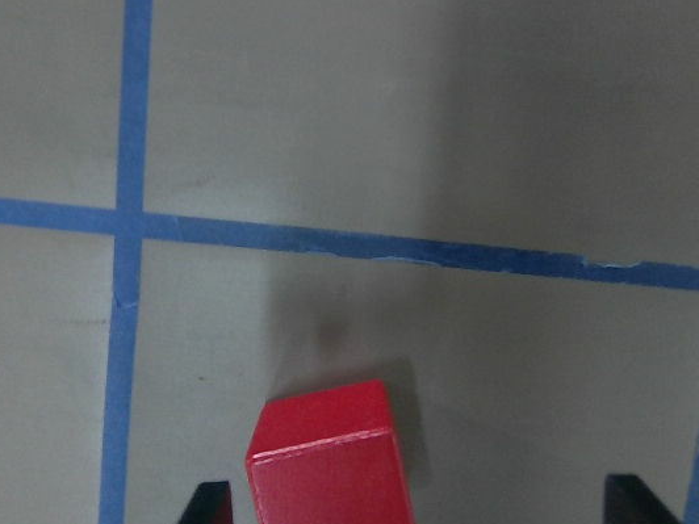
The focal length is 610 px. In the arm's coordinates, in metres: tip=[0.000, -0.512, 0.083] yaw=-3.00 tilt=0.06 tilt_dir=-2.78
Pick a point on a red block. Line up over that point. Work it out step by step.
Red block: pixel (323, 460)
Spot straight below the gripper: (399, 440)
Offset right in the picture ≈ -0.025 m
Offset up in the picture ≈ -0.006 m
Picture right, in the arm's axes = (cos(yaw), sin(yaw)) = (cos(-3.00), sin(-3.00)) = (-0.990, -0.141)
Picture up, in the arm's axes = (-sin(yaw), cos(yaw)) = (0.141, -0.990)
Move = offset right × picture right + offset up × picture up = -0.025 × (-0.990, -0.141) + (-0.006) × (0.141, -0.990) = (0.024, 0.009) m
Target = tip + move = (0.000, -0.512) + (0.024, 0.009) = (0.024, -0.503) m
Length of the move = √(0.024² + 0.009²) = 0.026 m
Lined up already (within 0.02 m)? 0.026 ≥ 0.02, so no
